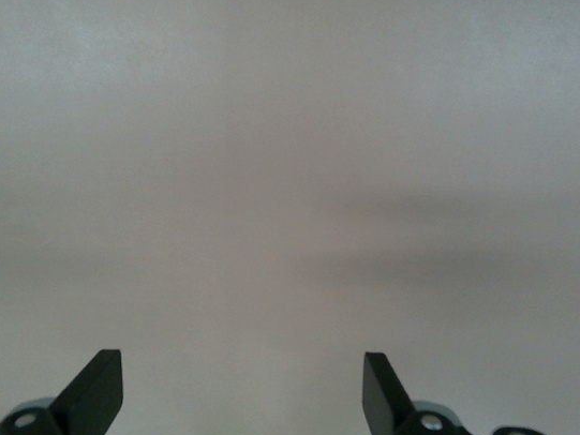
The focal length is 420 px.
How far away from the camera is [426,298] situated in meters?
0.58

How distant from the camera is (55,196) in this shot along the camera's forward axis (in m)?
0.52

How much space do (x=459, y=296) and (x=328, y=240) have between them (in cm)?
20.3

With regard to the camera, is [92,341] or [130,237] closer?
[130,237]

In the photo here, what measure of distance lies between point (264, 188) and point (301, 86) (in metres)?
0.13

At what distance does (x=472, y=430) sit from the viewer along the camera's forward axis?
0.65 m

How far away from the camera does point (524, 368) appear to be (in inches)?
24.49

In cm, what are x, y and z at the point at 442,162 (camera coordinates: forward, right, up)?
(53.7, 19.5, 7.1)

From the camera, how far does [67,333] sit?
572mm

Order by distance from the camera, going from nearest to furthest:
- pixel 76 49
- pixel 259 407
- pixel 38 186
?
pixel 76 49, pixel 38 186, pixel 259 407

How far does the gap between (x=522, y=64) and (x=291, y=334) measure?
45.9cm

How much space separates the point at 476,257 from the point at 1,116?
0.64 meters

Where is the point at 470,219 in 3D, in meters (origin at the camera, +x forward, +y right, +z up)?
(0.558, 0.239, -0.002)

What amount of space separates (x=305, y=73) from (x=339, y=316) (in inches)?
12.96

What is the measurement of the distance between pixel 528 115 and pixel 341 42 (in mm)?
253

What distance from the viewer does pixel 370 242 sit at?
560 millimetres

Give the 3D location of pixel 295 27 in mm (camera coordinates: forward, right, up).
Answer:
(486, 6, 225)

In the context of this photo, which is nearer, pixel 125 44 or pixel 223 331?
pixel 125 44

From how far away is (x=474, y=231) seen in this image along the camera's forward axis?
0.56m

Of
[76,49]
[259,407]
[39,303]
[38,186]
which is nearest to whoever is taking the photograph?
[76,49]

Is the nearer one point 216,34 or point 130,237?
point 216,34

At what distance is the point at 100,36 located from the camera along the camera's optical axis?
0.48m

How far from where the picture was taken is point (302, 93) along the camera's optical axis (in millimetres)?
506
